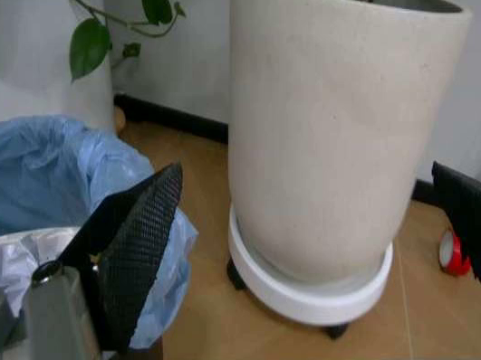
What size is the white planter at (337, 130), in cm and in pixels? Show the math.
Real size ≈ 33.8 cm
Opposite edges: (230, 112), (425, 146)
Size in the image = sqrt((425 - 230)^2 + (146 - 112)^2) = 198 px
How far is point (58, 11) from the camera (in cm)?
60.7
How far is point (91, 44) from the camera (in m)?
0.540
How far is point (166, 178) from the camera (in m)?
0.099
